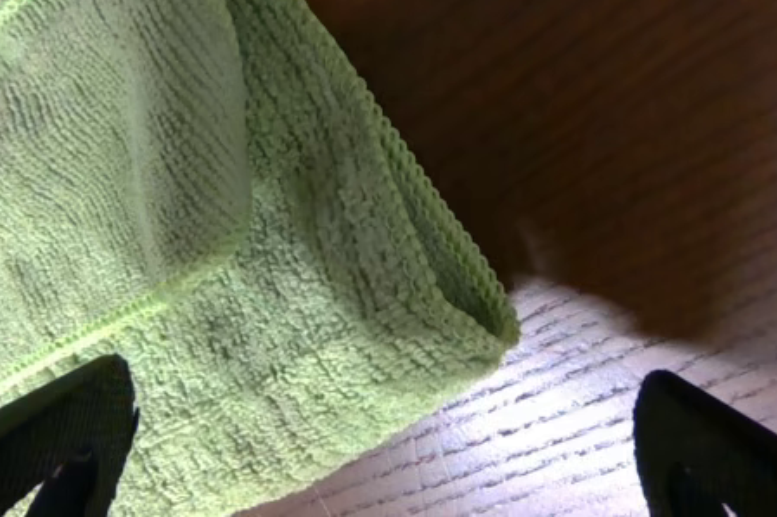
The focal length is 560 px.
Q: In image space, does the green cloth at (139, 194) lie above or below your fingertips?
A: above
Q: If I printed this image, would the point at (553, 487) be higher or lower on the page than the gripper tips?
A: lower
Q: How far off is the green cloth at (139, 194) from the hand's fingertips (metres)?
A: 0.06 m
